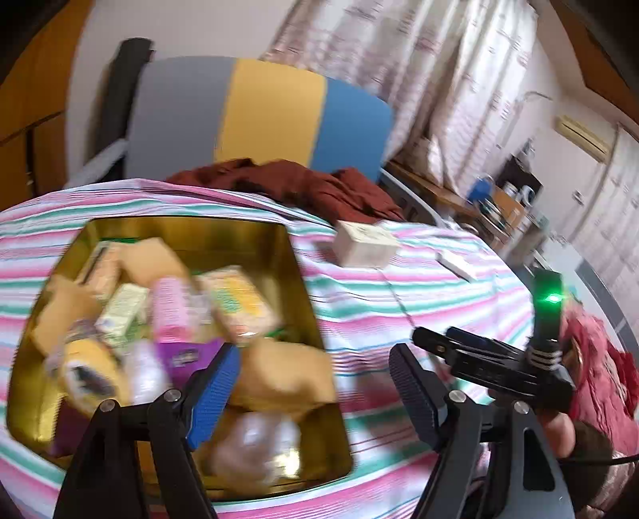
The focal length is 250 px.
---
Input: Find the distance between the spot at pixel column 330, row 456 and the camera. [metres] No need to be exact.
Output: 0.15
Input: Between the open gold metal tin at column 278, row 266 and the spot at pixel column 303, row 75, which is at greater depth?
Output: spot at pixel column 303, row 75
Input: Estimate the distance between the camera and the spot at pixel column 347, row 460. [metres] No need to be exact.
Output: 0.13
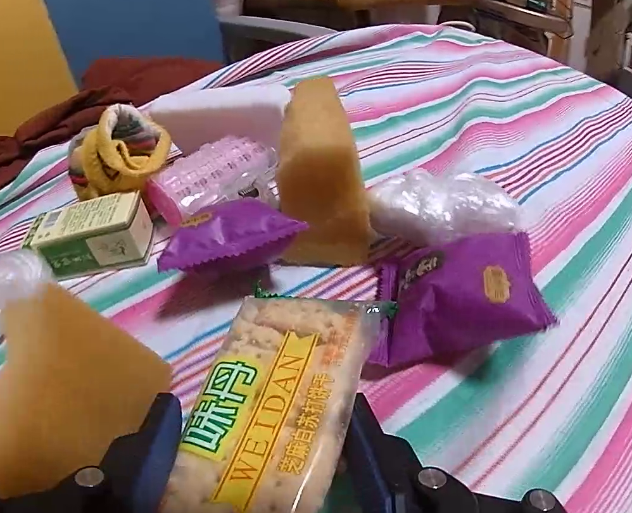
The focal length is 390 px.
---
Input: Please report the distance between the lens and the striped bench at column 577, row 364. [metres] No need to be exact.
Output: 0.13
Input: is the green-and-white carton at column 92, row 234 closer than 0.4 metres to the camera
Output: Yes.
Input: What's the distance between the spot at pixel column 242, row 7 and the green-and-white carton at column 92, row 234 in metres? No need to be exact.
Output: 1.12
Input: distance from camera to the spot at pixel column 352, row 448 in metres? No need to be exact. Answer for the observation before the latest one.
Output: 0.13
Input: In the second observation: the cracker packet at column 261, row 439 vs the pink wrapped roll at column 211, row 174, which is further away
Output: pink wrapped roll
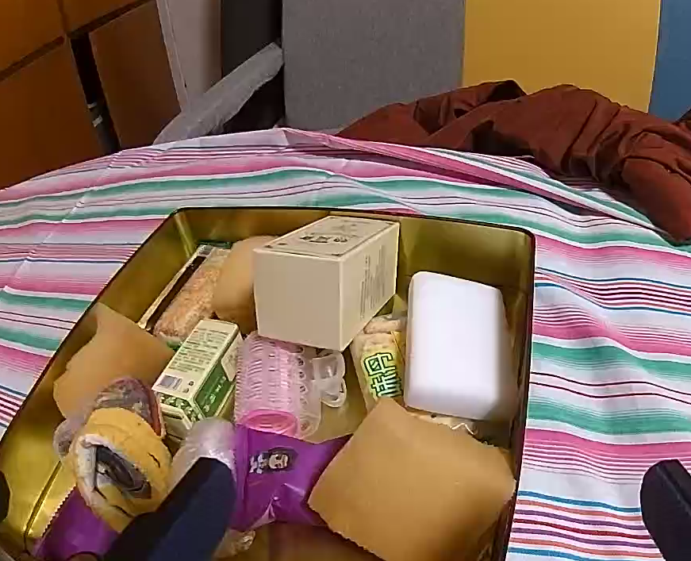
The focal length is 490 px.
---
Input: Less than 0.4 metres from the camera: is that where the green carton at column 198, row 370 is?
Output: Yes.
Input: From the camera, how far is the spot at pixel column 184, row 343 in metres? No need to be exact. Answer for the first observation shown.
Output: 0.17
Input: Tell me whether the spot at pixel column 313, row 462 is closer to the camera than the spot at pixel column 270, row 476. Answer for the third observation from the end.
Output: No.
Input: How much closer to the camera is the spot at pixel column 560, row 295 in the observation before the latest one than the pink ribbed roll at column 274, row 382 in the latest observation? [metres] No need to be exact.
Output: 0.10
